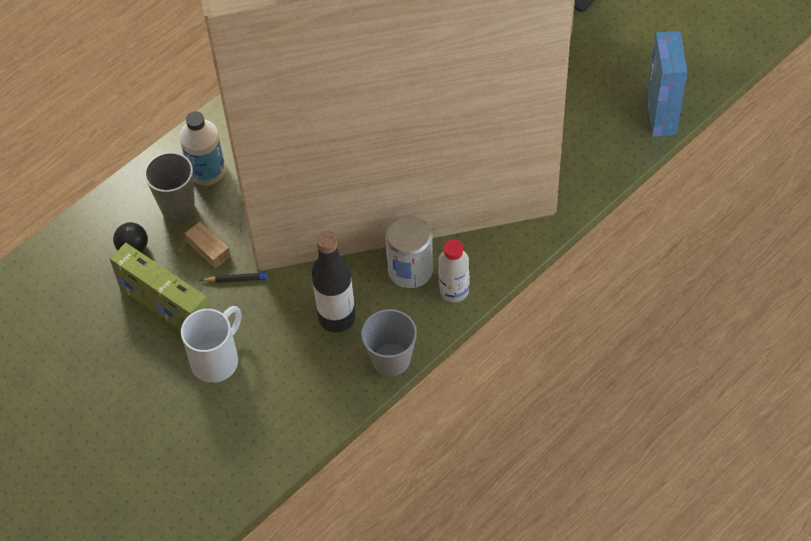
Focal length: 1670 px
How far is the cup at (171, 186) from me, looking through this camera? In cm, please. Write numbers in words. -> Two hundred eighty centimetres.
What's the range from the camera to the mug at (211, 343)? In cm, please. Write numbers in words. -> Two hundred sixty-seven centimetres.
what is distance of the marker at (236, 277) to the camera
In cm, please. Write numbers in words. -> Two hundred seventy-two centimetres.
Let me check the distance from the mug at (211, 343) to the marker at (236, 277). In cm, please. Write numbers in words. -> Twelve centimetres.
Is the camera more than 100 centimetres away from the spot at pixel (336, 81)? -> Yes.
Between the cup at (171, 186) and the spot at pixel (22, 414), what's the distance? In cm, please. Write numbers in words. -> Forty-six centimetres.
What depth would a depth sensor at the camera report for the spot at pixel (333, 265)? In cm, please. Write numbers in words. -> Two hundred fifty-three centimetres.
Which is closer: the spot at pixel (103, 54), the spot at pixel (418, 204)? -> The spot at pixel (418, 204).
